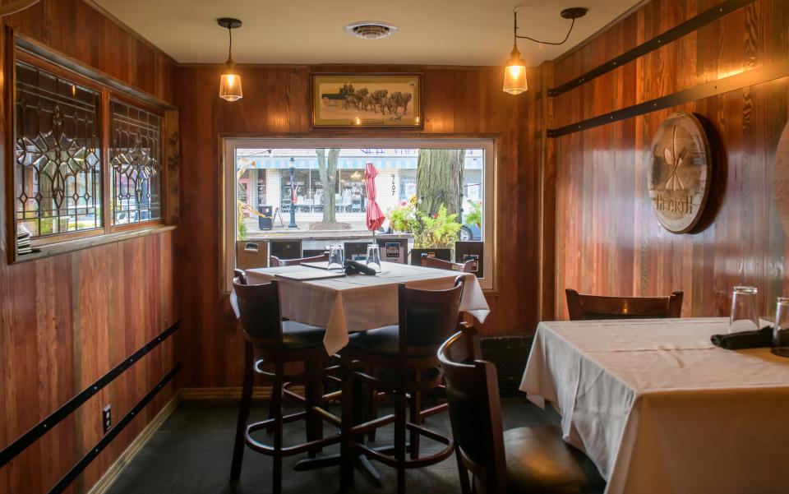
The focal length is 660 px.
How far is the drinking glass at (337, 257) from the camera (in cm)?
368.9
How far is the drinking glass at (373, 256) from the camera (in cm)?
371.1
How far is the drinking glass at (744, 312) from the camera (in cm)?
199.3
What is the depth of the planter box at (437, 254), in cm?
487.5
